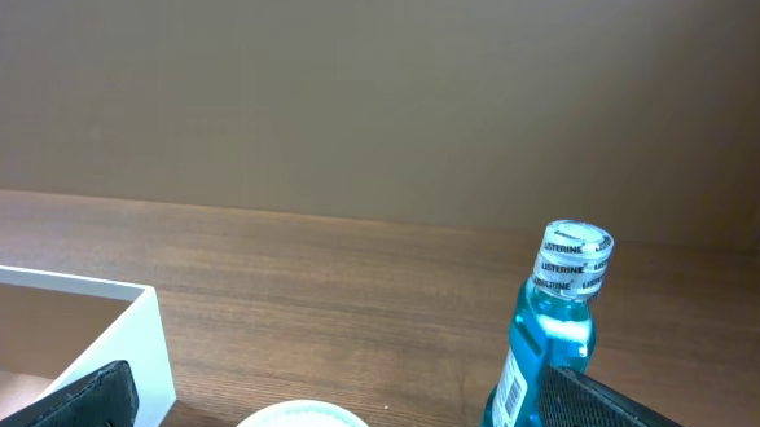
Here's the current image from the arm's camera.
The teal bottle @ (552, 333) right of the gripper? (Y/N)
Y
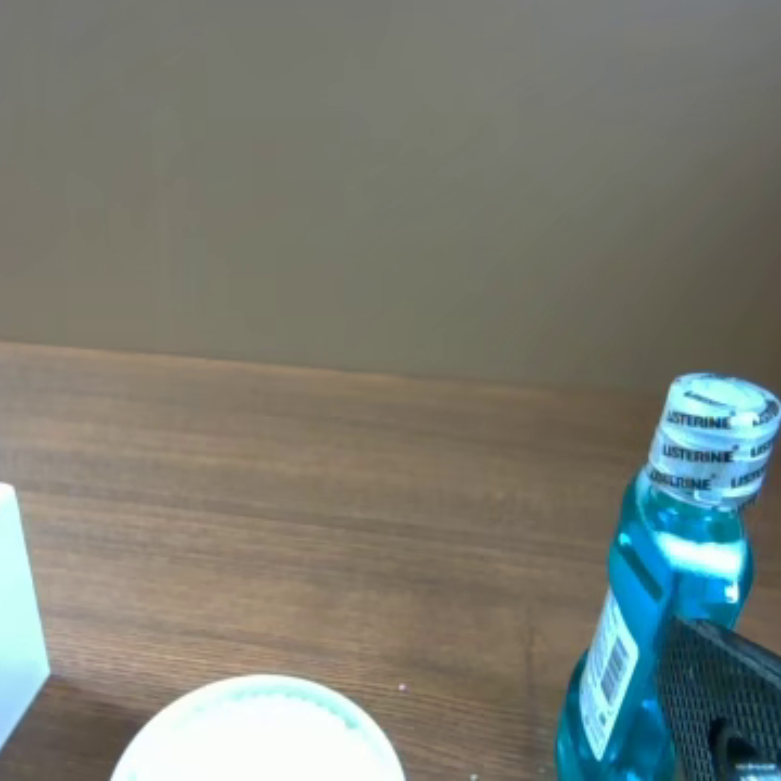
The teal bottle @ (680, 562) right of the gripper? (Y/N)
Y
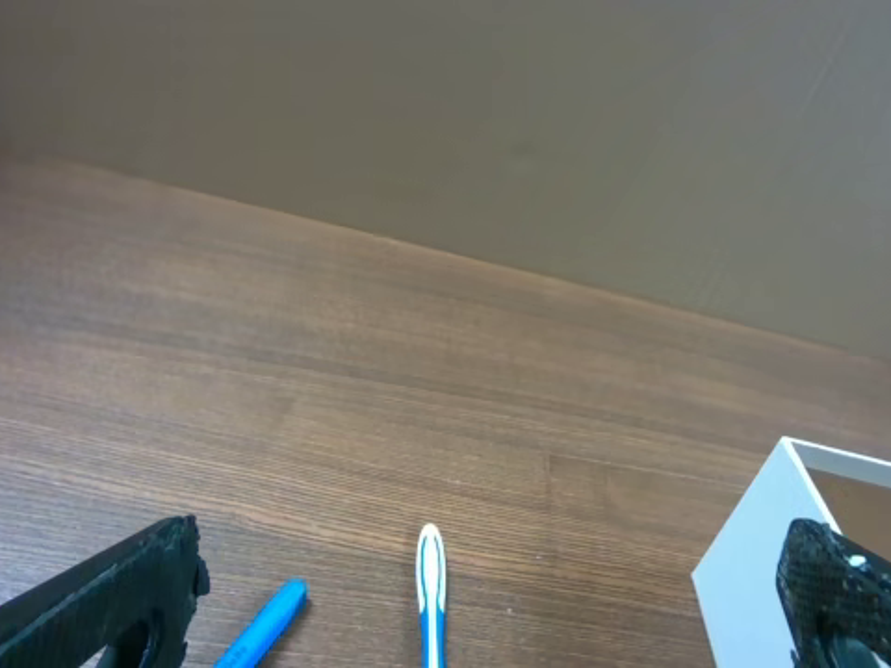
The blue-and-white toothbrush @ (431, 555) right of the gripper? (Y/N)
N
